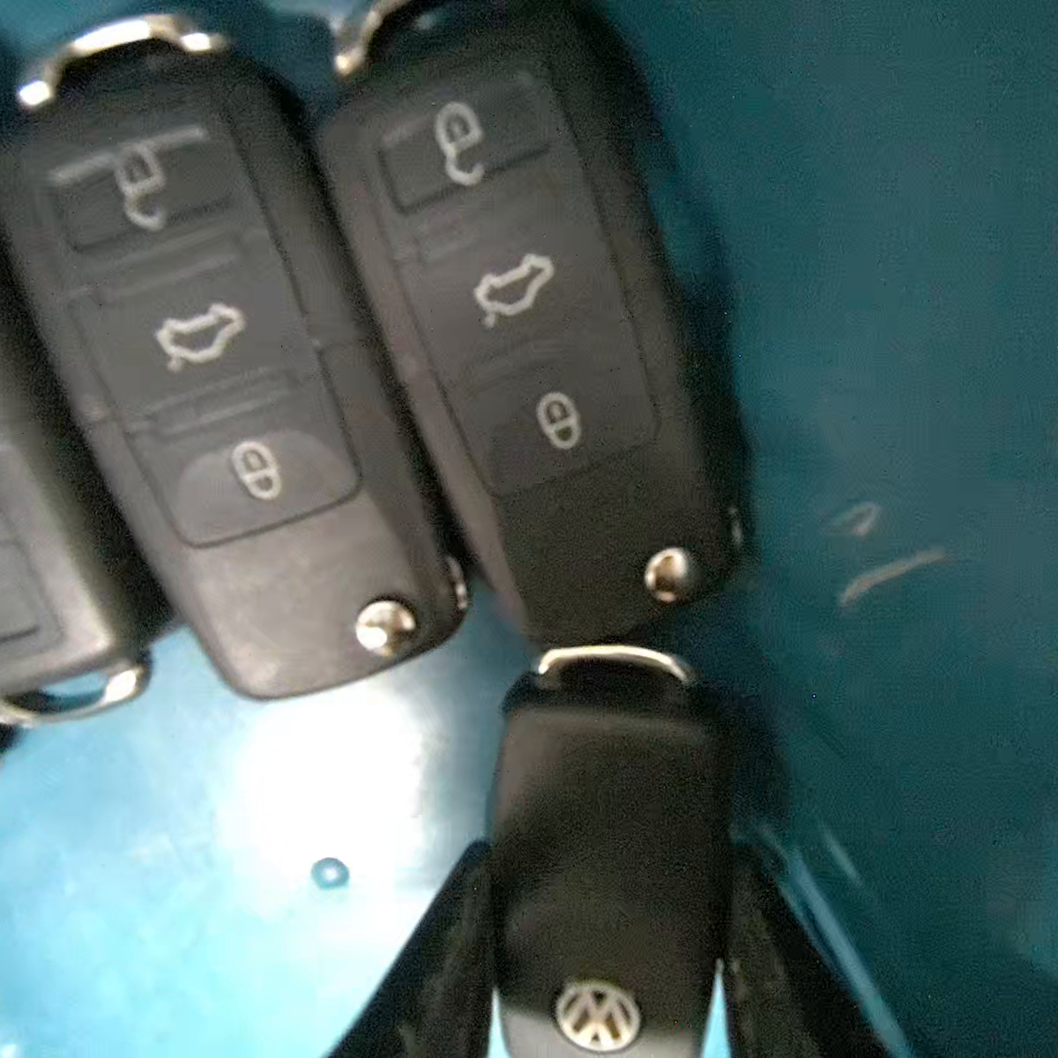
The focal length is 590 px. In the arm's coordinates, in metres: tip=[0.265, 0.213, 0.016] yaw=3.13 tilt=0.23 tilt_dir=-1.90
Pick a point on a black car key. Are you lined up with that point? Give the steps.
Black car key: pixel (607, 825)
Going straight down, the gripper lands at: (620, 868)
Error right in the picture ≈ -0.003 m
Error up in the picture ≈ 0.017 m
Picture right, in the arm's axes = (cos(yaw), sin(yaw)) = (cos(3.13), sin(3.13)) = (-1.000, 0.012)
Picture up, in the arm's axes = (-sin(yaw), cos(yaw)) = (-0.012, -1.000)
Move = error right · picture right + error up · picture up = -0.003 · (-1.000, 0.012) + 0.017 · (-0.012, -1.000) = (0.003, -0.017) m
Target = tip + move = (0.265, 0.213) + (0.003, -0.017) = (0.268, 0.196) m
Length of the move = √(0.003² + (-0.017)²) = 0.017 m
Lined up (within 0.02 m)? 0.017 < 0.02, so yes
